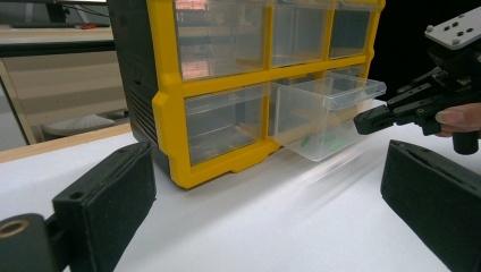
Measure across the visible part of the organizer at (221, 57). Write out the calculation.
True size ≈ 32.9 cm
Edge pixels: (126, 94), (381, 94)
Apparent size = 381 - 126 = 255 px
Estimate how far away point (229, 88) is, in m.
0.266
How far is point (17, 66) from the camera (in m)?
1.020
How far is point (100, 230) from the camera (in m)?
0.063
